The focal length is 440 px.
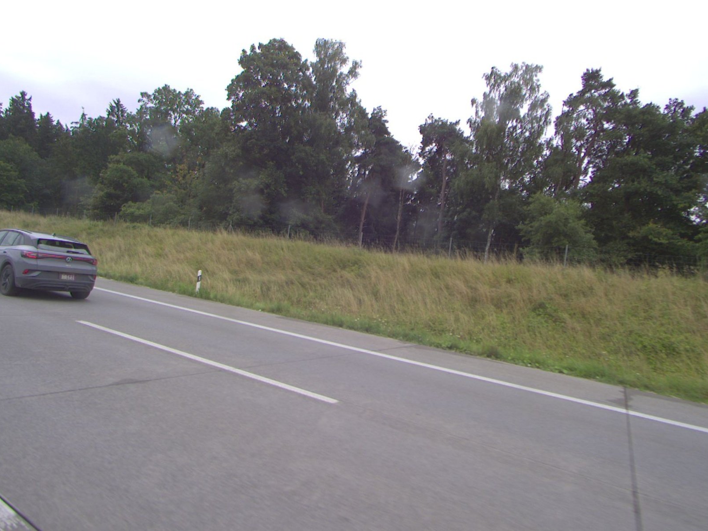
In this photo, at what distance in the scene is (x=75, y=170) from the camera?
237ft

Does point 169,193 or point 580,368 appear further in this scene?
point 169,193

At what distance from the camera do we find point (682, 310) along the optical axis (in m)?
14.3

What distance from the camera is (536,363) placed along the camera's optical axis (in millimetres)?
11110

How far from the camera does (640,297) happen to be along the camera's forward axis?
50.4ft

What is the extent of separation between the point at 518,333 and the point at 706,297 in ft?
22.4

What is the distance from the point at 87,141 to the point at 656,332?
7840cm

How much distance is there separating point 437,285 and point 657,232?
22.0 metres

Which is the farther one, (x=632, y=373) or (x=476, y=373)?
(x=632, y=373)

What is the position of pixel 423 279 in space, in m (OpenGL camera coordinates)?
(3.19, -0.62, -19.82)

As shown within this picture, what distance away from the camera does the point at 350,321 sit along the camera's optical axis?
47.1 ft

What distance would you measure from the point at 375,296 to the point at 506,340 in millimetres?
6378

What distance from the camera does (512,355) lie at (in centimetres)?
1175

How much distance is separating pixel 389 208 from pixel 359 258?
37.8 m

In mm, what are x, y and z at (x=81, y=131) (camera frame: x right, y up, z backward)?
(-43170, 20365, -70442)

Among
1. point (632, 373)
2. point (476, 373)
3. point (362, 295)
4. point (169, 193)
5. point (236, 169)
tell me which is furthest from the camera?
point (169, 193)

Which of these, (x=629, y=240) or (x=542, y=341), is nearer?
(x=542, y=341)

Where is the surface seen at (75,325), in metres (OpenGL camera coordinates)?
(-5.15, -1.06, -8.14)

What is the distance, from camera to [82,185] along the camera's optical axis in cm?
7179

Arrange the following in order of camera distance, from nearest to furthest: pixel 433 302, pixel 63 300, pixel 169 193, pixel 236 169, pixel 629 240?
pixel 63 300 → pixel 433 302 → pixel 629 240 → pixel 236 169 → pixel 169 193

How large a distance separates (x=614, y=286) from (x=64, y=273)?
17860 mm

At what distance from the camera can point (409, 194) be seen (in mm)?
64819

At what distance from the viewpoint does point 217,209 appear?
3877 cm
